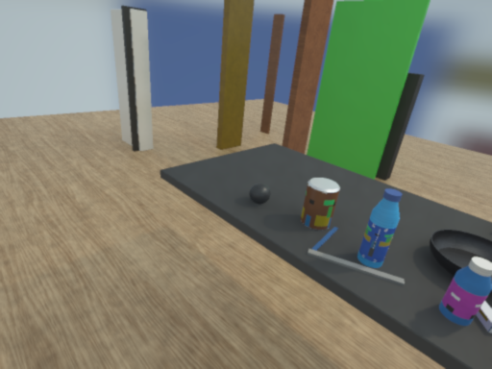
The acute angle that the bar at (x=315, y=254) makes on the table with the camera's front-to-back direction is 69°.
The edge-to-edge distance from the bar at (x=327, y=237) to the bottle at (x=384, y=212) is 0.07 m.
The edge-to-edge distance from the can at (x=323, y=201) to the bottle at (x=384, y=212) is 0.10 m.
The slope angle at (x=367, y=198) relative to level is 0°.
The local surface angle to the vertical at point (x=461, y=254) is 89°.
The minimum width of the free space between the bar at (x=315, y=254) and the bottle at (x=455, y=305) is 0.06 m.
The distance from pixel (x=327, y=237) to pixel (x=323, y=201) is 0.09 m.
